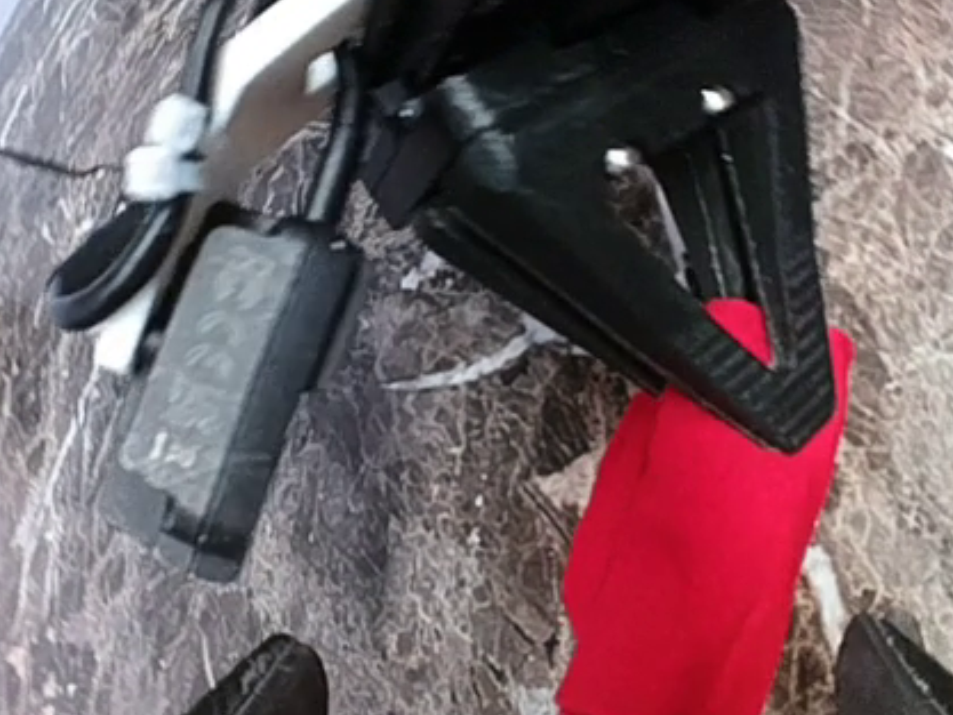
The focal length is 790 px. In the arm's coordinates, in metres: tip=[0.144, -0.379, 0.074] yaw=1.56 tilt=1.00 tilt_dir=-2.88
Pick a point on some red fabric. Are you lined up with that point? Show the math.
Red fabric: at (698, 528)
Where the gripper would land if lowered vertically: (659, 667)
Offset right in the image ≈ 0.008 m
Offset up in the image ≈ 0.023 m
Image right, in the arm's axes = (cos(yaw), sin(yaw)) = (cos(1.56), sin(1.56)) = (0.011, 1.000)
Image up, in the arm's axes = (-sin(yaw), cos(yaw)) = (-1.000, 0.011)
Move = offset right × image right + offset up × image up = 0.008 × (0.011, 1.000) + 0.023 × (-1.000, 0.011) = (-0.023, 0.008) m
Target = tip + move = (0.144, -0.379) + (-0.023, 0.008) = (0.121, -0.371) m
Length of the move = √((-0.023)² + 0.008²) = 0.024 m
Lined up (within 0.02 m)? 0.024 ≥ 0.02, so no
